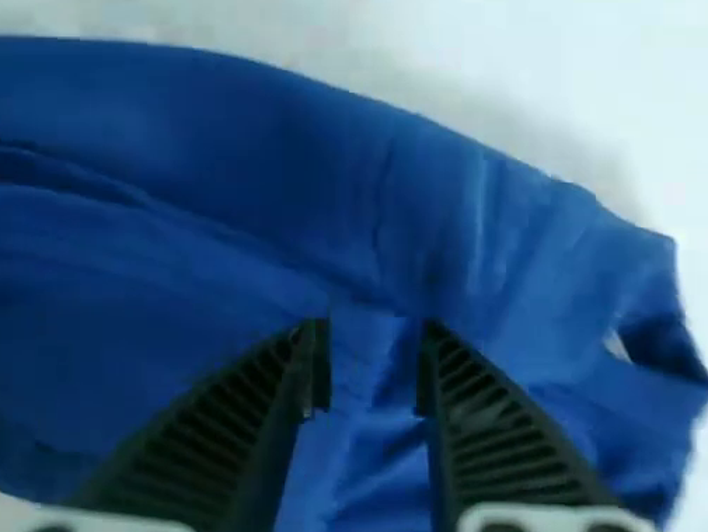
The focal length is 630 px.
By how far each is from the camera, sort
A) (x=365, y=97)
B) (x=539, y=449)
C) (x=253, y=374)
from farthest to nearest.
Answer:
1. (x=365, y=97)
2. (x=253, y=374)
3. (x=539, y=449)

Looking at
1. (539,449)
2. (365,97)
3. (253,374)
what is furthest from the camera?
(365,97)

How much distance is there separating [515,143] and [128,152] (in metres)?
0.092

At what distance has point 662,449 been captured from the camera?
158 millimetres

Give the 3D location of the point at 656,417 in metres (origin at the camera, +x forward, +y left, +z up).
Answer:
(0.157, -0.075, -0.038)

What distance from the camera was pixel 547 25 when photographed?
15.1 cm

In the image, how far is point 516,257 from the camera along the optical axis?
14.4 centimetres

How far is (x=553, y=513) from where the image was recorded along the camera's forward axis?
79mm

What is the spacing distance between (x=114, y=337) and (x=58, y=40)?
0.068 m

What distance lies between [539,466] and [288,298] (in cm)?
7.6

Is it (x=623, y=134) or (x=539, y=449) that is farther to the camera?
(x=623, y=134)

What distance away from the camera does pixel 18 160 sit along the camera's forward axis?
142 mm

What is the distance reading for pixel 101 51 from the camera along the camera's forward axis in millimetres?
141

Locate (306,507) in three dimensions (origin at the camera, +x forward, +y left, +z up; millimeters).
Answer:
(155, 12, -58)

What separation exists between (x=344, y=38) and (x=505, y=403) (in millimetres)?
94

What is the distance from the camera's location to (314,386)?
12.4cm

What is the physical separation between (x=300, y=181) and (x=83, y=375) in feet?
0.227

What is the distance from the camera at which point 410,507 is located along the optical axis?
16.0 cm

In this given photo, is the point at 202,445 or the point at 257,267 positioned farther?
the point at 257,267

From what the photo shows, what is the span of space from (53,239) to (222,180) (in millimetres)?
40

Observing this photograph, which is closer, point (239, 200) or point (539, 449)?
point (539, 449)

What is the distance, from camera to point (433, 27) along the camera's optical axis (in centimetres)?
15.0

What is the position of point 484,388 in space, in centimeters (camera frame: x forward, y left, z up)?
(10.7, -2.2, -2.1)
